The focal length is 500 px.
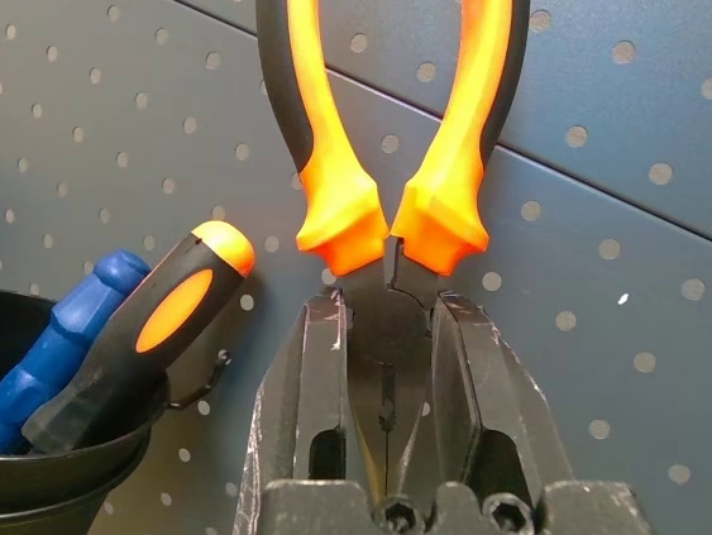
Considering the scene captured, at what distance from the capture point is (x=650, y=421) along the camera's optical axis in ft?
0.484

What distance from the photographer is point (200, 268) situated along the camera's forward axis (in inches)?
5.90

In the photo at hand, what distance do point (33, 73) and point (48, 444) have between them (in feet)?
0.511

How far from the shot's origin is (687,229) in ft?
0.464

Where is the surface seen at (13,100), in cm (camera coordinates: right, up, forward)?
(-14.8, 7.2, 21.1)

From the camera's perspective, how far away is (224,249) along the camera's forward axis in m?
0.153

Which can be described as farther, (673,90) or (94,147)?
(94,147)

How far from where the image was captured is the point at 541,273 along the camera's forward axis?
15.4 cm

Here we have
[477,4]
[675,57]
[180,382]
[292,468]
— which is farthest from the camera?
[180,382]

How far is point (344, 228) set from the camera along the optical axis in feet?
0.342

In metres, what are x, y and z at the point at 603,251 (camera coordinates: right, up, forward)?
(0.073, 0.005, 0.148)

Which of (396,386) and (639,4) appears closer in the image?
(396,386)

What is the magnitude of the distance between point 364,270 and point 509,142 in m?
0.072

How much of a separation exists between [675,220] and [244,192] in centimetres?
13.7

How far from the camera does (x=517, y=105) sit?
152mm

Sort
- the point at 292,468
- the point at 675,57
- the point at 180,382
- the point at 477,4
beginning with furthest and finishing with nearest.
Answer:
1. the point at 180,382
2. the point at 675,57
3. the point at 477,4
4. the point at 292,468

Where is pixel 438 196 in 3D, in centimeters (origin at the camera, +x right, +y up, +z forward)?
(1.6, 1.4, 10.2)

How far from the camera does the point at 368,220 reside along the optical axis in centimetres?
10.5

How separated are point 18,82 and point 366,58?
0.154 meters

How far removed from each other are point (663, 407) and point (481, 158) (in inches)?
3.91

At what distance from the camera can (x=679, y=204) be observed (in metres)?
0.141

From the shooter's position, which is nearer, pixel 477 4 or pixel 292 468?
pixel 292 468

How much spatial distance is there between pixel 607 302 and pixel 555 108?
0.060 m
